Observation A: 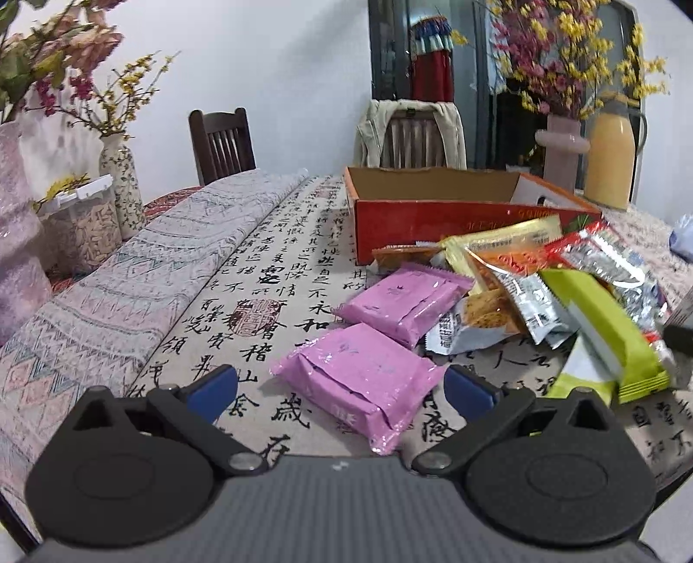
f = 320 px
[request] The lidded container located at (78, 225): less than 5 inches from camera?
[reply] no
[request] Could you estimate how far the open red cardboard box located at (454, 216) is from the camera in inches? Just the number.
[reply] 12.2
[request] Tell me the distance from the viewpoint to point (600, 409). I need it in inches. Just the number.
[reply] 2.6
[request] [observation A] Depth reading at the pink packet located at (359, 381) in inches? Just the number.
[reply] 6.9
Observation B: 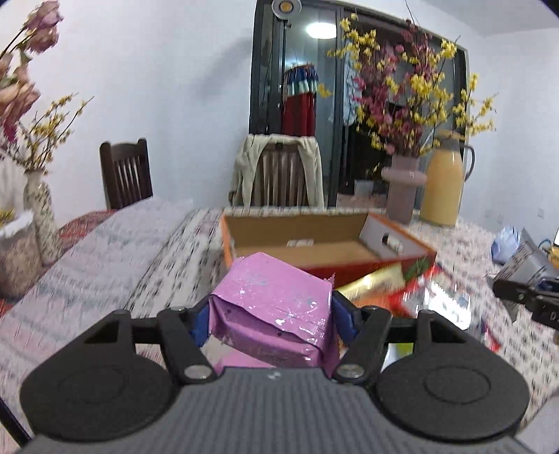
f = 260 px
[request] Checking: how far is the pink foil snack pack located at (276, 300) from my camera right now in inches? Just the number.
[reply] 5.1
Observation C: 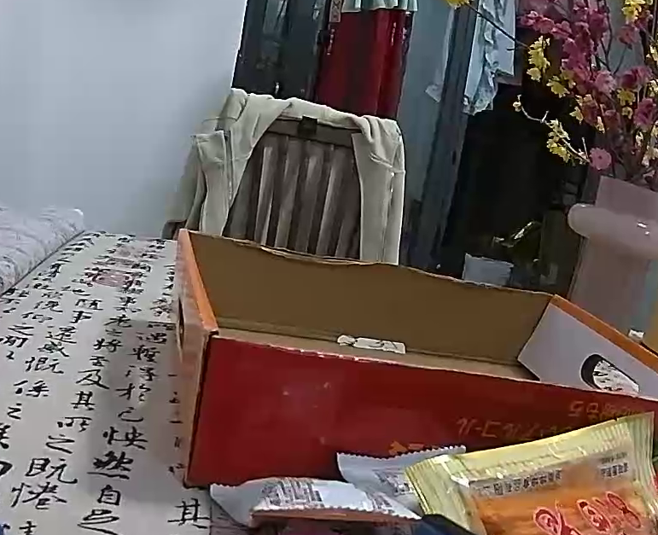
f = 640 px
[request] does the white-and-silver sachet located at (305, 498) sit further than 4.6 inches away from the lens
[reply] yes
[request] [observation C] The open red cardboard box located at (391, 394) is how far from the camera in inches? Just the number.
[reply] 10.5
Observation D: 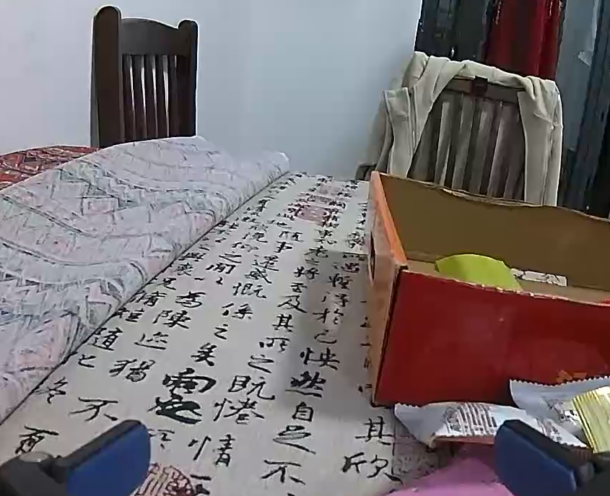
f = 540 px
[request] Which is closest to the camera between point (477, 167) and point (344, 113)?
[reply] point (477, 167)
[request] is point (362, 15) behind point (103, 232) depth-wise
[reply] yes
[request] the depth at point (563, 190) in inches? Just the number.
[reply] 82.6
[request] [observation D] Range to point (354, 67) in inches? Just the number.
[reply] 74.7
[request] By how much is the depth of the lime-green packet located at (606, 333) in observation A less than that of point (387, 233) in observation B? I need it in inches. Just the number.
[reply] 13.2
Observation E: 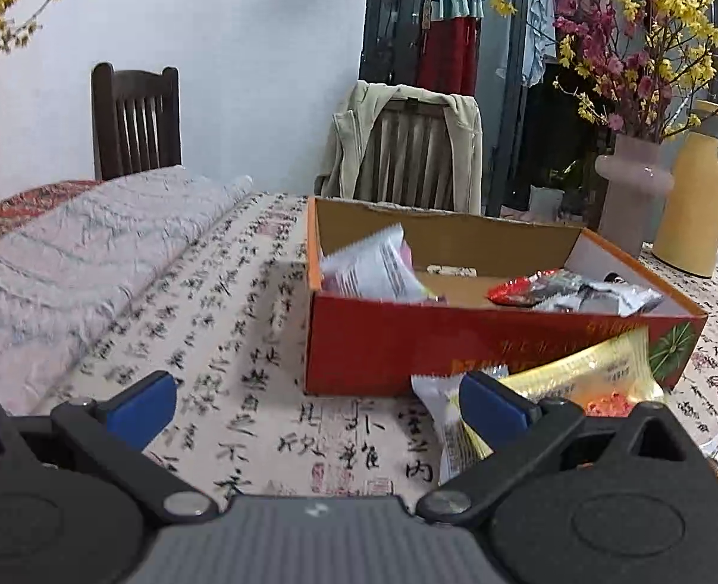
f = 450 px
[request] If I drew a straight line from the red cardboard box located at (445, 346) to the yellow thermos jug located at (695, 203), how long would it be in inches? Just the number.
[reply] 26.9
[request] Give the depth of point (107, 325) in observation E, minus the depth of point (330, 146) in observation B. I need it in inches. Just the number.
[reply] -80.3
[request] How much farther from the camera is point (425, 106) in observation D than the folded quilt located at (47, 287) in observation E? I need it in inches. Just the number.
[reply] 42.3
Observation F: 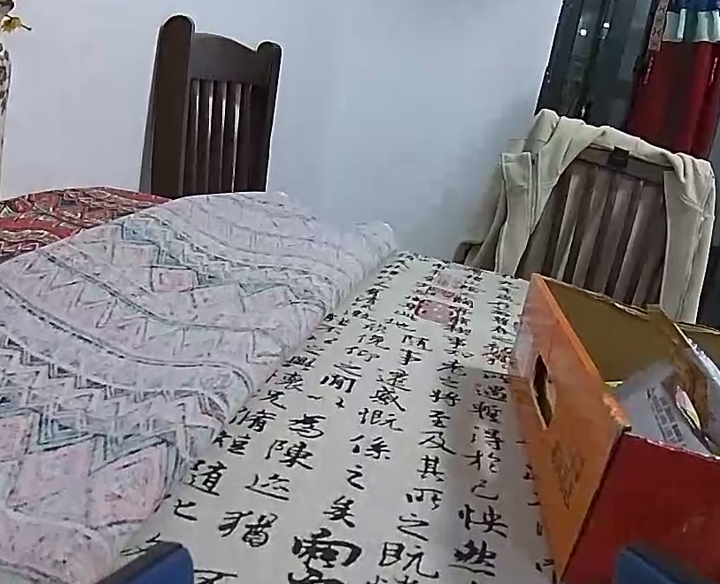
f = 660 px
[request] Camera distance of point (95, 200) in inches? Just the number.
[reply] 27.3
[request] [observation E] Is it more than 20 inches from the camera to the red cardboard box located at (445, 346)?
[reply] no
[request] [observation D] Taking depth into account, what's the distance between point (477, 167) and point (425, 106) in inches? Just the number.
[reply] 8.7
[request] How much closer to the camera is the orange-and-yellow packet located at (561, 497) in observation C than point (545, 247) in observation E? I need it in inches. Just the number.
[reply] 9.2
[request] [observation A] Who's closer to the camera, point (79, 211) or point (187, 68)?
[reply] point (79, 211)
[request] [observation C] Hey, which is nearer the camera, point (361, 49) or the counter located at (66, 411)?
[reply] counter located at (66, 411)
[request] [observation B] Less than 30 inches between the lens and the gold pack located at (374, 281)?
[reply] yes
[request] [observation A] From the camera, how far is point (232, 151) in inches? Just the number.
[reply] 44.1
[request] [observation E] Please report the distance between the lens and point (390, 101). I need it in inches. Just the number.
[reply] 54.8
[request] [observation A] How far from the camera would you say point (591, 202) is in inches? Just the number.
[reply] 25.1
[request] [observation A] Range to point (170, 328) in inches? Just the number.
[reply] 10.0
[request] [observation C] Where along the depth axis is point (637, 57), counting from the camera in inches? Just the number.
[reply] 26.8
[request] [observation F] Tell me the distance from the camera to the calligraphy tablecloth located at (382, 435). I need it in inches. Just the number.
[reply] 12.6
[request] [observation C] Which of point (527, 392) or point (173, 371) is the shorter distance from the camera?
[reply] point (527, 392)
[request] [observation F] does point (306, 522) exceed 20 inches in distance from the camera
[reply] no
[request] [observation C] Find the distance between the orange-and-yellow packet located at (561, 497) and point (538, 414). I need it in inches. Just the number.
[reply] 1.8
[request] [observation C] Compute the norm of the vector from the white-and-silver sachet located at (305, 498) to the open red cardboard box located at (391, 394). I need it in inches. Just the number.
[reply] 2.8
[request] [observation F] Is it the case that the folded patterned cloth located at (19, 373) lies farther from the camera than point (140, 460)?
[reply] yes
